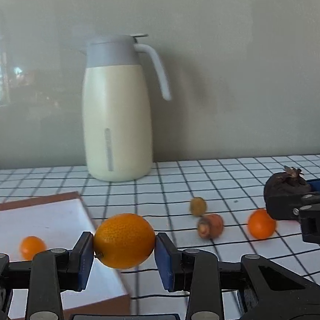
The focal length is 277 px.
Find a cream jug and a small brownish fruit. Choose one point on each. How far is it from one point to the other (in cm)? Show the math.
Cream jug: pixel (118, 110), depth ~ 49.1 cm
Small brownish fruit: pixel (198, 205), depth ~ 38.6 cm
Difference in the image plane ~ 19.9 cm
Depth difference = 49.1 - 38.6 = 10.5 cm
Distance = sqrt(difference in the image plane**2 + depth difference**2) = sqrt(19.9**2 + 10.5**2) = 22.5 cm
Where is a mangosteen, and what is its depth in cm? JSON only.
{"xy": [285, 185], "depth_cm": 19.4}
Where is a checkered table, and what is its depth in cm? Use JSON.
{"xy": [199, 184], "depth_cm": 50.5}
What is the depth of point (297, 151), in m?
0.65
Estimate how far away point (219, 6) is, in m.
0.54
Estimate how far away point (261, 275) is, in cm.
7.9
